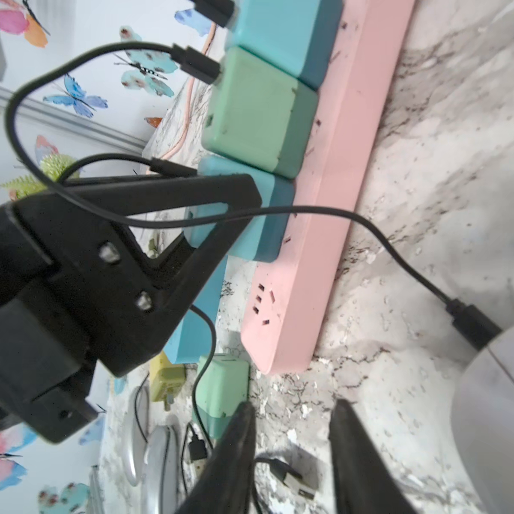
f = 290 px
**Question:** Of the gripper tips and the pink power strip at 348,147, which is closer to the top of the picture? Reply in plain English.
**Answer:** The pink power strip at 348,147 is closer to the top edge than the gripper tips.

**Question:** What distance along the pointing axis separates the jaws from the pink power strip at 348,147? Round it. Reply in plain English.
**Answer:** The forward offset of the pink power strip at 348,147 from the gripper's fingertips along the gripper's axis is 8 centimeters.

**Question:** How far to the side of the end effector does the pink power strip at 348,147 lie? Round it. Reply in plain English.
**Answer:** The left/right displacement of the pink power strip at 348,147 relative to the tool tip is 3 centimeters right.

